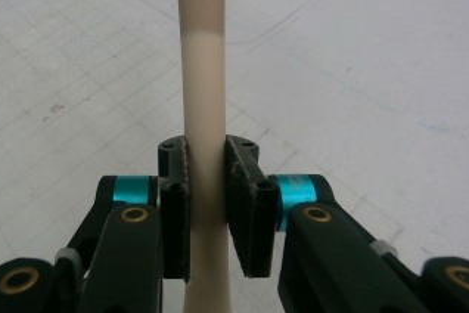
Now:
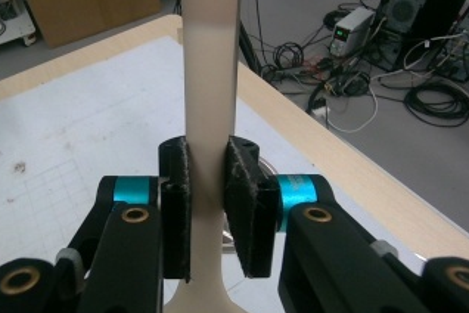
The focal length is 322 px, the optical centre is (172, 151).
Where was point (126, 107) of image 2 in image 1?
out of view
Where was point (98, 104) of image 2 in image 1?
out of view
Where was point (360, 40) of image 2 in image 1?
out of view
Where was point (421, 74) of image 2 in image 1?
out of view
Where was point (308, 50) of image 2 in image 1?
out of view
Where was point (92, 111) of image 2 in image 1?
out of view
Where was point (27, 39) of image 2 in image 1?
out of view
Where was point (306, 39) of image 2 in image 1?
out of view
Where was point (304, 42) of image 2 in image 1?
out of view
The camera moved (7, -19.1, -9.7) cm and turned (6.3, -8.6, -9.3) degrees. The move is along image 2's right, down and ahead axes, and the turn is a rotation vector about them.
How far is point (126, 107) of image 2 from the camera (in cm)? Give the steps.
In image 1: out of view, so can't triangulate
Estimated depth ≈ 51.7 cm
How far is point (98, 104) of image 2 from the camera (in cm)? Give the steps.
In image 1: out of view, so can't triangulate
Estimated depth ≈ 53.0 cm
